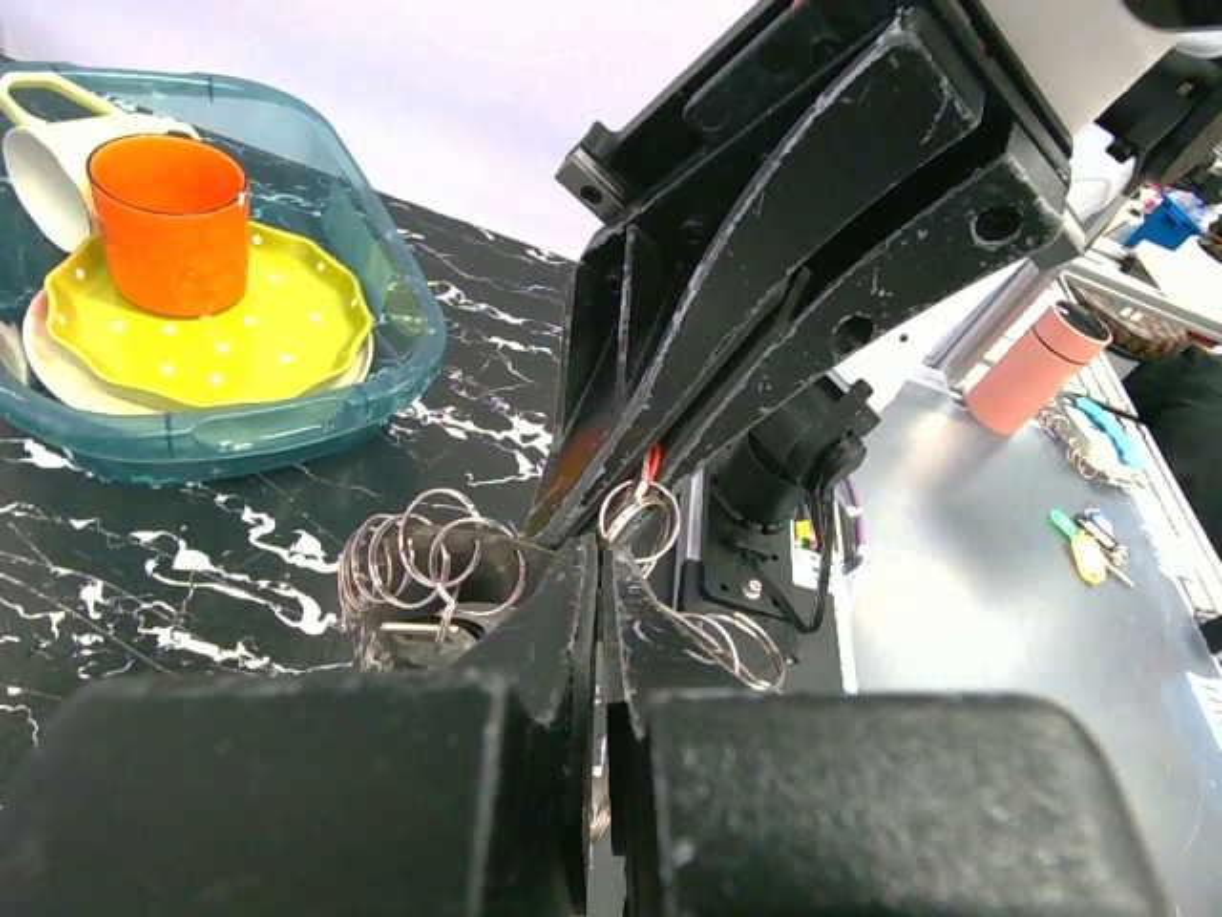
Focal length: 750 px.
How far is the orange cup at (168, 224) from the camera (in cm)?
47.9
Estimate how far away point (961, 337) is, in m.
0.808
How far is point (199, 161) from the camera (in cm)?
48.2
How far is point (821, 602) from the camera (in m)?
0.534
